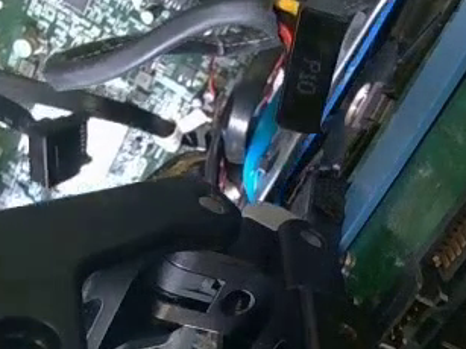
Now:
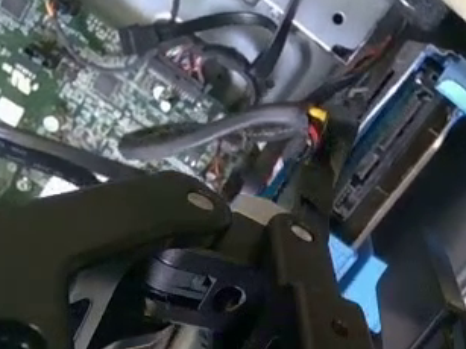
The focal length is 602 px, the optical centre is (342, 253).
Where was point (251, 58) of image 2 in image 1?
out of view
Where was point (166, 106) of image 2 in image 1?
[148, 18]
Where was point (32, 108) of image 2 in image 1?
[0, 31]
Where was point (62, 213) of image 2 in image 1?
on the gripper
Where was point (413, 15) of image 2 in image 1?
out of view
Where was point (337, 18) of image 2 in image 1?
out of view
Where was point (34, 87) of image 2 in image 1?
out of view
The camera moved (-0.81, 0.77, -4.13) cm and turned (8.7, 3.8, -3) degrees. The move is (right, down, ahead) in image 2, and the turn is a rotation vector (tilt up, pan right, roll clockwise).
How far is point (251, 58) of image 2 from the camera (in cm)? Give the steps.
In image 1: out of view, so can't triangulate
Depth by eye ≈ 33.4 cm
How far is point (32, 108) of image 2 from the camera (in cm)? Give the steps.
In image 1: (0, 31)
Lens distortion: too large to triangulate
Depth by eye ≈ 33.2 cm
